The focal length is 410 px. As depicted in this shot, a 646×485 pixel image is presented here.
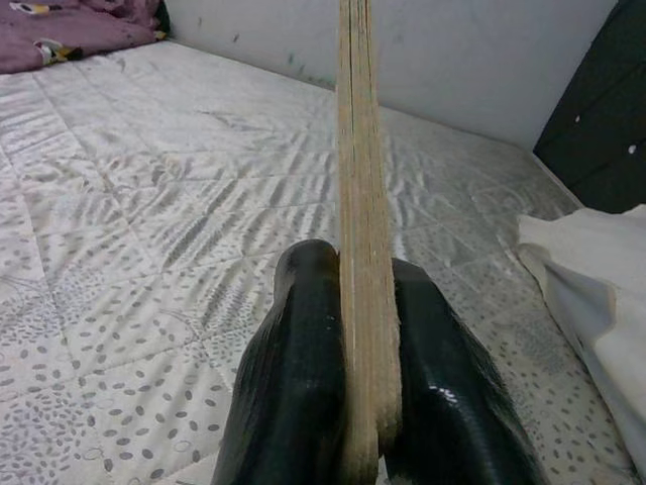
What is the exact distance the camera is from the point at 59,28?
40.11 inches

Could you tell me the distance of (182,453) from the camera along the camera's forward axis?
299 millimetres

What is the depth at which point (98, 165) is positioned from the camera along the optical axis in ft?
1.970

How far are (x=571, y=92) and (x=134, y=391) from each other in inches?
54.81

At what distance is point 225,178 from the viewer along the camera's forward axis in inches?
26.10

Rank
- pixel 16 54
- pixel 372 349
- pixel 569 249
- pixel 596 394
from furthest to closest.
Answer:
pixel 16 54 > pixel 569 249 > pixel 596 394 > pixel 372 349

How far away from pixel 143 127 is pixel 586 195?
3.423ft

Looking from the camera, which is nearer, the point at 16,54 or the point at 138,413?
the point at 138,413

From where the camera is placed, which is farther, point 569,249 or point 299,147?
point 299,147

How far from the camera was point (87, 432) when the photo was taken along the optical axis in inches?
11.59

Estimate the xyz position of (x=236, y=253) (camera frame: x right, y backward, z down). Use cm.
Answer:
(-11.0, -51.0, 1.5)

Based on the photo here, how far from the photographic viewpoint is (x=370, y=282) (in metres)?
0.066

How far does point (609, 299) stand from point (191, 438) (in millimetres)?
476

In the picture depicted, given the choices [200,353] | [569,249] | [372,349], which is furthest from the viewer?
[569,249]

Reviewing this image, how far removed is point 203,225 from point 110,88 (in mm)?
532

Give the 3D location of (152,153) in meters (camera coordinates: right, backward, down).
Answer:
(-0.284, -0.672, -0.144)

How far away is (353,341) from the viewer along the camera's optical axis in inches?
2.43

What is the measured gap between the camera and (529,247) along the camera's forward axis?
26.18 inches

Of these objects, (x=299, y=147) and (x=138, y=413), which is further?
(x=299, y=147)

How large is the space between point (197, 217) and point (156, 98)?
0.471m

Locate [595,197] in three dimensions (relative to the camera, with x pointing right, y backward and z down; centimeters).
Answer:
(66.7, -100.5, -10.7)

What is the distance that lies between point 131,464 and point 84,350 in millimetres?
112

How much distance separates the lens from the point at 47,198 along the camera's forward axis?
506 millimetres
